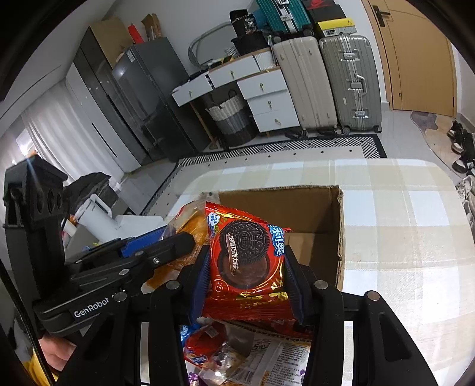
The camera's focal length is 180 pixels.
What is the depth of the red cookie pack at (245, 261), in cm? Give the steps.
Actual span ≈ 4.0 cm
Edges: (210, 261), (284, 262)
Span in pixels = √((284 − 210)² + (262 − 261)²) = 74 px
Distance from the camera = focal length × actual span / span in pixels = 180 × 4.0 / 74 = 9.7 cm
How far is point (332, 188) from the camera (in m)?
0.179
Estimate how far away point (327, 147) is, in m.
1.095
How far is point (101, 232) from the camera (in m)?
0.699
